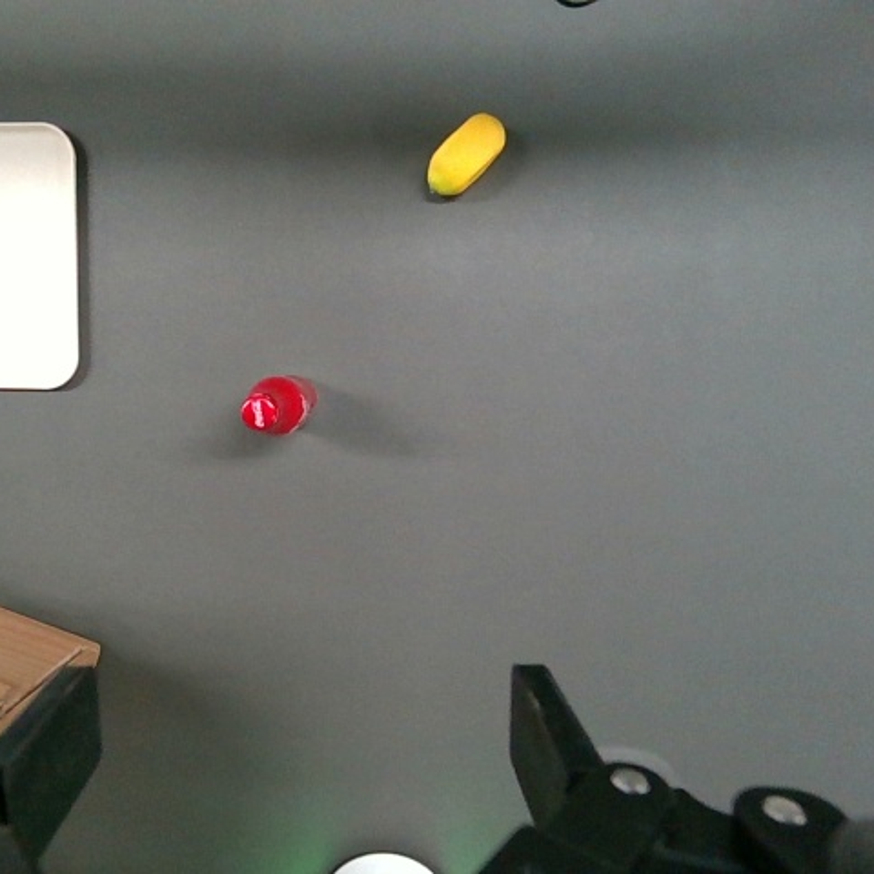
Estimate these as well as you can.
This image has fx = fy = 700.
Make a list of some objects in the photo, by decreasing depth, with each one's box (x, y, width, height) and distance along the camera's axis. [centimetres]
yellow mango: [428, 113, 78, 84], 63.8 cm
red bottle: [240, 375, 77, 60], 55.6 cm

